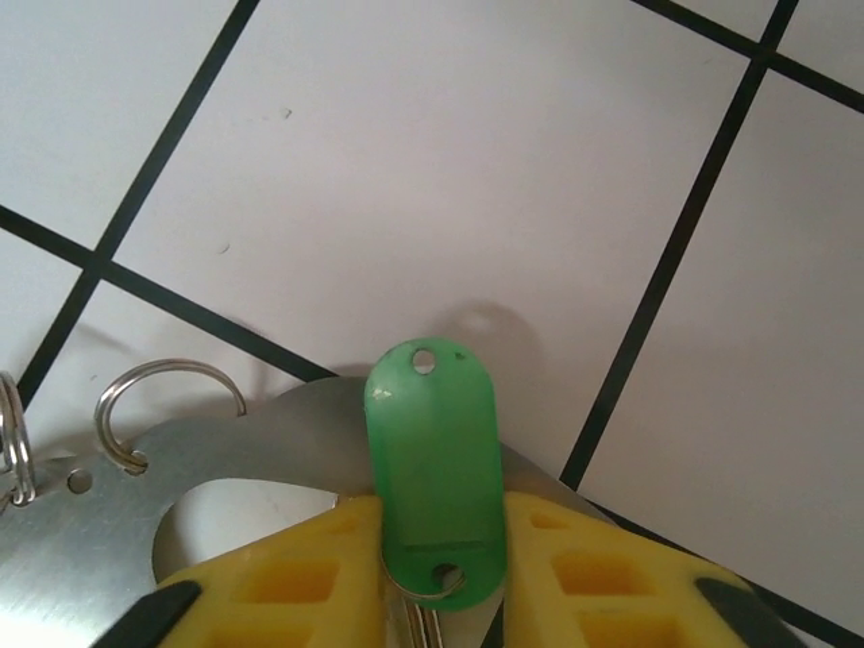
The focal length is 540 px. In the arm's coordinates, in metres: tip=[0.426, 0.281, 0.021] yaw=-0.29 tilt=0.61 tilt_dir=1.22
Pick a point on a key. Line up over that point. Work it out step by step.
Key: at (432, 466)
Going straight down, the gripper lands at: (443, 526)
Gap right in the picture ≈ -0.002 m
Gap up in the picture ≈ 0.011 m
Picture right, in the arm's axes = (cos(yaw), sin(yaw)) = (cos(-0.29), sin(-0.29)) = (0.958, -0.286)
Picture up, in the arm's axes = (-sin(yaw), cos(yaw)) = (0.286, 0.958)
Move = gap right × picture right + gap up × picture up = -0.002 × (0.958, -0.286) + 0.011 × (0.286, 0.958) = (0.001, 0.011) m
New position = tip + move = (0.426, 0.281) + (0.001, 0.011) = (0.427, 0.292) m
Length of the move = √(0.001² + 0.011²) = 0.011 m
Lined up before moving (within 0.02 m)? 0.011 < 0.02, so yes
